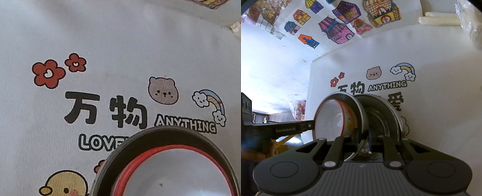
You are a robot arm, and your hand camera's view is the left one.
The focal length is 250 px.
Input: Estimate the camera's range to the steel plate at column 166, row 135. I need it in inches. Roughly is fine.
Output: Depth: 6 inches.
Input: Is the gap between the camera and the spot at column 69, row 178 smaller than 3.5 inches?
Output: no
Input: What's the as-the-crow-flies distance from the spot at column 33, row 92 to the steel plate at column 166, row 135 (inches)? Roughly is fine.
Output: ~5 inches
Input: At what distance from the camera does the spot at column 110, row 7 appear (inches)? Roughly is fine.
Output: Estimated at 12 inches.
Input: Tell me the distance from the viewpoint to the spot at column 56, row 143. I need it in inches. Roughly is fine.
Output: 9 inches, roughly.
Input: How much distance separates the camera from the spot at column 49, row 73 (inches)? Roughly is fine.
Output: The spot at column 49, row 73 sits about 9 inches away.
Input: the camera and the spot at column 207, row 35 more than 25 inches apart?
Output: no
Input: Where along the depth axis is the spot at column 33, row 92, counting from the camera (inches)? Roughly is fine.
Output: 9 inches or so.
